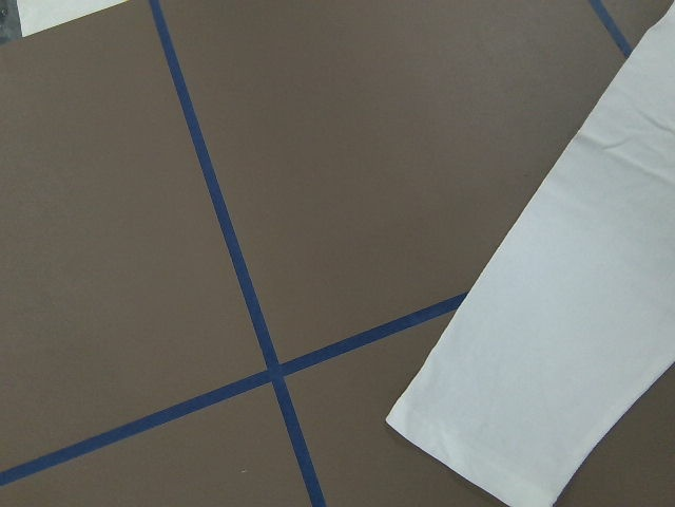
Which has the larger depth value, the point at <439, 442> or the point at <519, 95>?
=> point at <519, 95>
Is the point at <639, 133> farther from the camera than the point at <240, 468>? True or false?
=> true
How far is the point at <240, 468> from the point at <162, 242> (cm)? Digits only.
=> 19.4
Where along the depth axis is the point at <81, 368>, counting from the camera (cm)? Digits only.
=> 39.2
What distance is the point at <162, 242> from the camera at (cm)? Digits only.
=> 41.9
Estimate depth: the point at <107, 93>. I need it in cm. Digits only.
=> 46.2
